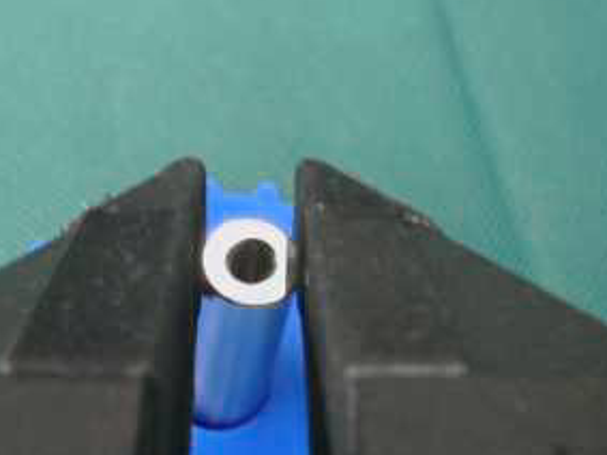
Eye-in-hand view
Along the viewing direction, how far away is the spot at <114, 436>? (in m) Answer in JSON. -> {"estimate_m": 0.090}
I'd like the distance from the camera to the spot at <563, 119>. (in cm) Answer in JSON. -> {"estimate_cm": 26.5}
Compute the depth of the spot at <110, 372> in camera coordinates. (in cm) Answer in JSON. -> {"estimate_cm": 9.7}
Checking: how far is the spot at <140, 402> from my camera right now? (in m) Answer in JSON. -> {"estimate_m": 0.097}
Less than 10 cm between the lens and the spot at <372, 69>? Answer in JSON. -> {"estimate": false}
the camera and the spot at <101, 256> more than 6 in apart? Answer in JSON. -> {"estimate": false}
